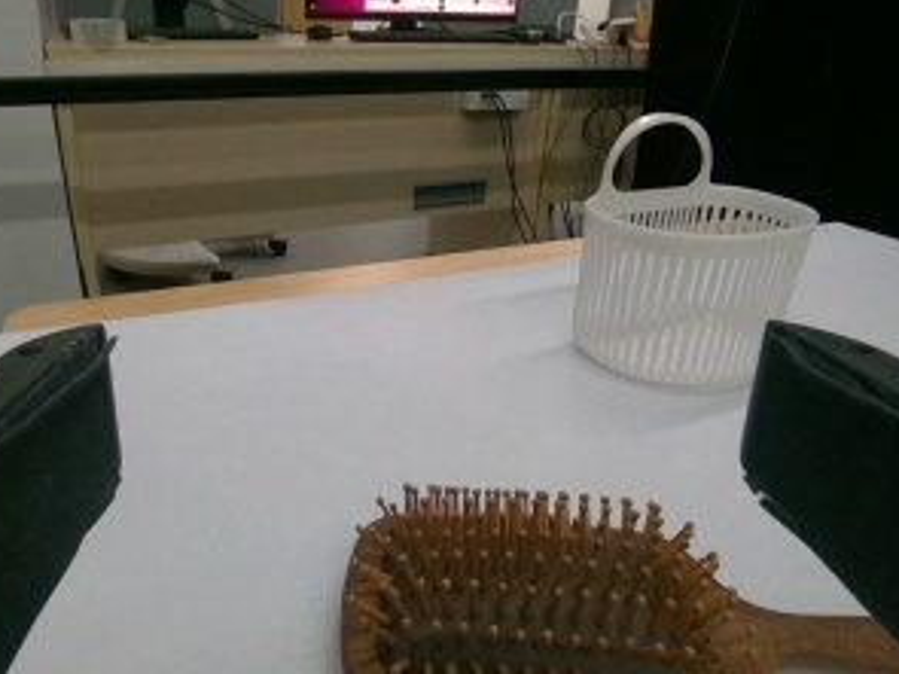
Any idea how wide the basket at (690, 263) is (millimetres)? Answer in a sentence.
The breadth of the basket at (690, 263) is about 124 mm.
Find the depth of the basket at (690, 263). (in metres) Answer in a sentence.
The range from the camera to the basket at (690, 263) is 0.344 m.
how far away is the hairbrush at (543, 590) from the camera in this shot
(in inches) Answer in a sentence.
The hairbrush at (543, 590) appears at a camera distance of 8.9 in.
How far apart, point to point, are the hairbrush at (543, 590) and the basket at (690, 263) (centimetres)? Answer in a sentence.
The straight-line distance between the hairbrush at (543, 590) and the basket at (690, 263) is 20.1 cm.
